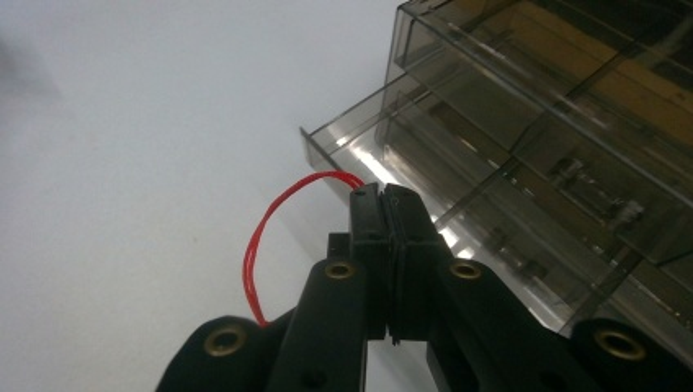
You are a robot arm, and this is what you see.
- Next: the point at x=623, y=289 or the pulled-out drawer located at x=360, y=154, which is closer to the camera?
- The point at x=623, y=289
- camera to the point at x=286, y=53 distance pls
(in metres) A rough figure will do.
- Approx. 0.30 m
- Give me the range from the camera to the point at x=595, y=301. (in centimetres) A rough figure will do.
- Approx. 17 cm
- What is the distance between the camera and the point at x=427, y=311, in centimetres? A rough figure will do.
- Approx. 8 cm
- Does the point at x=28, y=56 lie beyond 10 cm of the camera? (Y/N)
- Y
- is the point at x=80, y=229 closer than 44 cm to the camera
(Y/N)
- Y
